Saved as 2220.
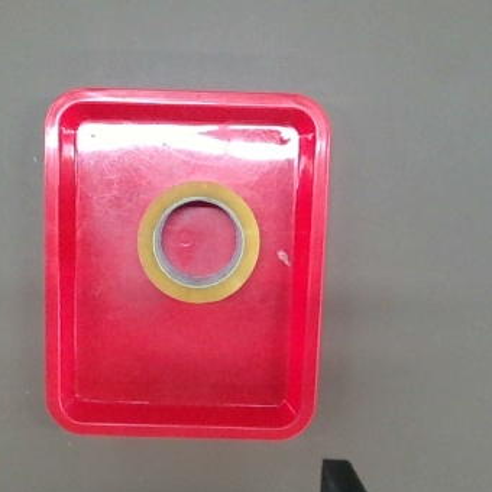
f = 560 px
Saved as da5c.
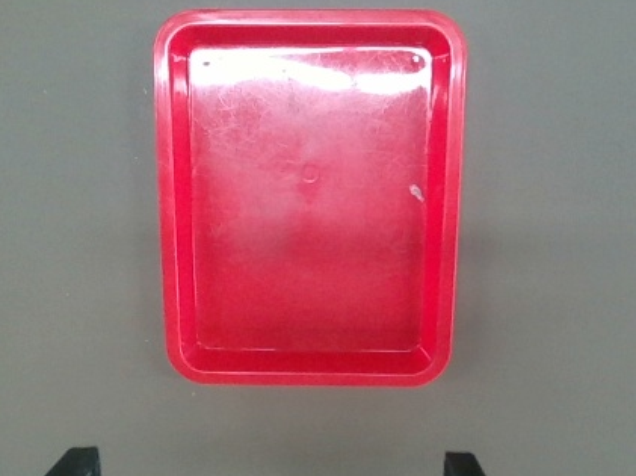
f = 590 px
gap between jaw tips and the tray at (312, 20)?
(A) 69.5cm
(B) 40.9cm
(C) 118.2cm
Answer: (B) 40.9cm
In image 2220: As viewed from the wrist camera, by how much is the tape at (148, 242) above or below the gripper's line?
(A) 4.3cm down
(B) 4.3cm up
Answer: (B) 4.3cm up
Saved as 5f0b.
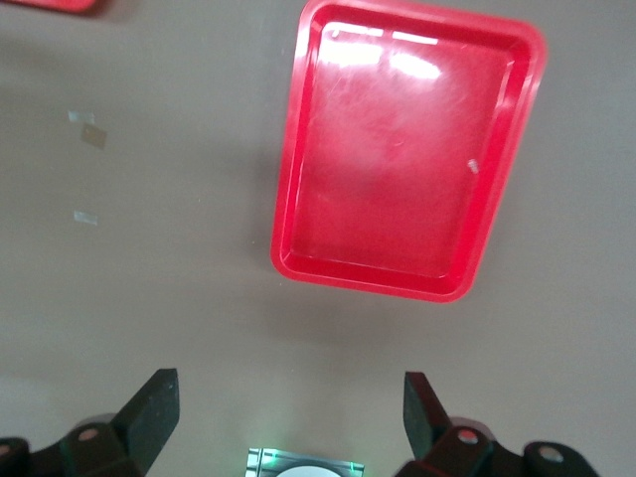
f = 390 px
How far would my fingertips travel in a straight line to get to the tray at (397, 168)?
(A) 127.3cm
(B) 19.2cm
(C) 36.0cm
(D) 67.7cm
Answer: (C) 36.0cm
